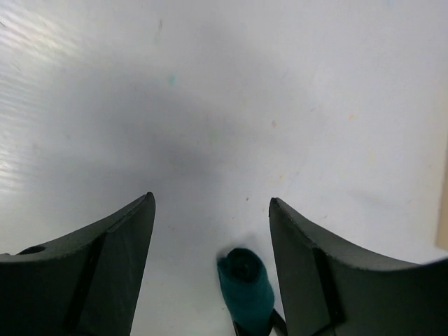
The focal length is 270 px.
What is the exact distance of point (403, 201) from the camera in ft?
1.298

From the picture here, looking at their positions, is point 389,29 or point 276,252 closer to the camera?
point 276,252

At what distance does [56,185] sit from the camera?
0.183 meters

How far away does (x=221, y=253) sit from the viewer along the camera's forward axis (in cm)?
26.7

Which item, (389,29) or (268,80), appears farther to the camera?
(389,29)

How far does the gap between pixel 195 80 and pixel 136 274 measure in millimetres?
143

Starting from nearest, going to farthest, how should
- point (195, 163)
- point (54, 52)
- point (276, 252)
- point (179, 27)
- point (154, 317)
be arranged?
1. point (276, 252)
2. point (54, 52)
3. point (179, 27)
4. point (195, 163)
5. point (154, 317)

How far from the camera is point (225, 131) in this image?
0.230 metres

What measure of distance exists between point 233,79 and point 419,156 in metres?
0.316

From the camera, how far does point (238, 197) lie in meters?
0.256

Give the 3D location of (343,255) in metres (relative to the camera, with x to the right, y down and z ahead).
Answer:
(0.033, 0.023, 0.075)

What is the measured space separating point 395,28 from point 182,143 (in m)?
0.260

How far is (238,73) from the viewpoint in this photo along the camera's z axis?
0.721 ft

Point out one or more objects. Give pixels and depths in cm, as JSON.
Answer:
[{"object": "teal roll", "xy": [245, 283], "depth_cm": 24.9}]

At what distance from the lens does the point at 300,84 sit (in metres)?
0.251

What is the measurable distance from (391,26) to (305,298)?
1.021 ft

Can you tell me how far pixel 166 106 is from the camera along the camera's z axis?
0.662ft

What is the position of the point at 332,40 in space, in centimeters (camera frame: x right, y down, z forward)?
(10.2, -12.1, 25.3)
